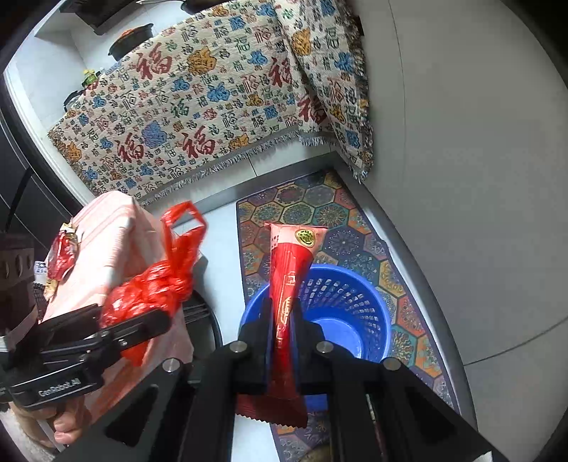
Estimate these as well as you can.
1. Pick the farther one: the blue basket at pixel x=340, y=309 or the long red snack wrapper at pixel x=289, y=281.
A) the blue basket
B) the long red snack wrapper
A
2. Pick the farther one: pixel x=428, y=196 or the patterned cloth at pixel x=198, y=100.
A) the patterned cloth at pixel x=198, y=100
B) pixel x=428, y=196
A
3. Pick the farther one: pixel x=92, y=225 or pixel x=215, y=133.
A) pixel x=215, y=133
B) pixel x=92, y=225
A
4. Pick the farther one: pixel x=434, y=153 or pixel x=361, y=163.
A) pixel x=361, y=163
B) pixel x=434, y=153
A
